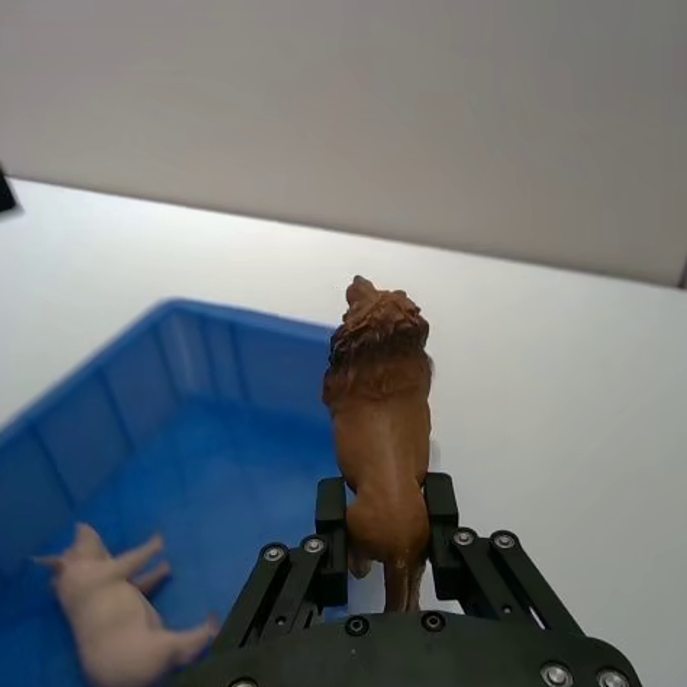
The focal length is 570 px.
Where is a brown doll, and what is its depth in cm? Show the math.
Position in the image: (379, 421)
Edge pixels: (335, 442), (430, 444)
Size in the image = √((430 - 335)² + (444 - 442)²) = 95 px
Real size ≈ 2.7 cm
Distance from the camera = focal length · real size / size in the image = 570 · 2.7 / 95 = 16.2 cm
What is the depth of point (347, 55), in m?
0.500
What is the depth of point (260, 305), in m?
0.487
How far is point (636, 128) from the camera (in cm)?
44.4
